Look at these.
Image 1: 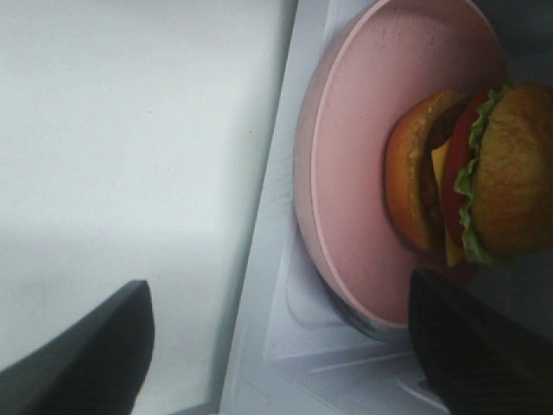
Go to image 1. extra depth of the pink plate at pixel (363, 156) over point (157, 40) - 0.04 m.
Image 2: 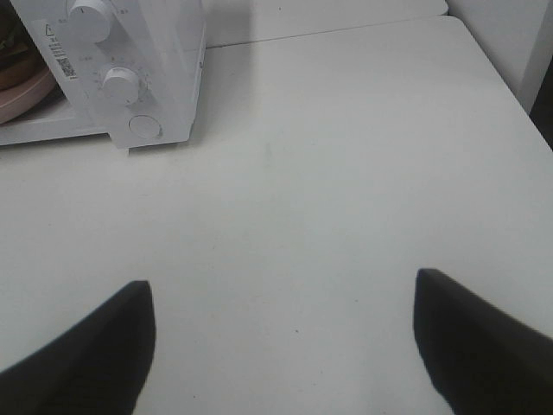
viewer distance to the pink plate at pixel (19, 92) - 0.53 m.
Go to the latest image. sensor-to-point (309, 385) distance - 0.34 m.
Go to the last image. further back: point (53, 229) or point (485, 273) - Point (53, 229).
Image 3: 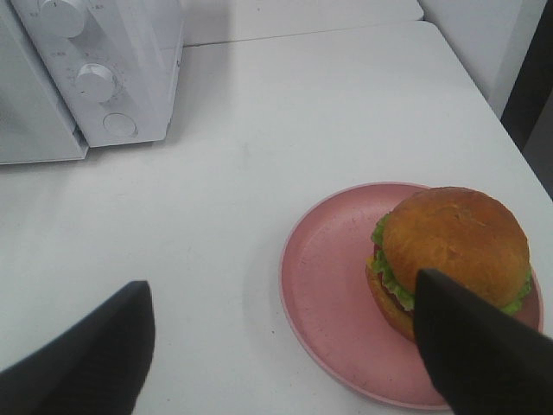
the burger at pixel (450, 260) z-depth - 0.26 m.
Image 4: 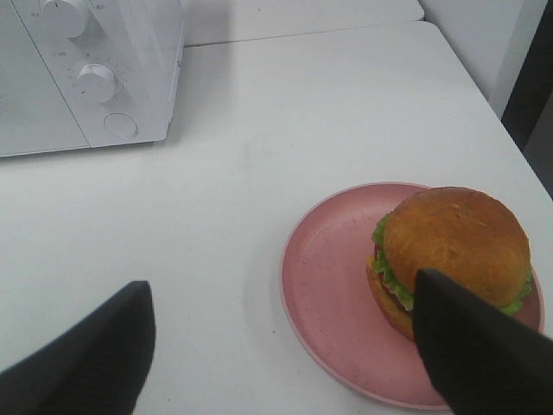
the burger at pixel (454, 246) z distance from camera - 0.26 m.
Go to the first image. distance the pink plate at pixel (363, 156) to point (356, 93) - 0.04 m.
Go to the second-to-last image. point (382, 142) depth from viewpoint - 0.52 m.
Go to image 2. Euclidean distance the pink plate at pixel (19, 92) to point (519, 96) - 0.64 m.
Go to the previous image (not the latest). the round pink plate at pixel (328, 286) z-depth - 0.38 m.
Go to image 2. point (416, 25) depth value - 0.68 m.
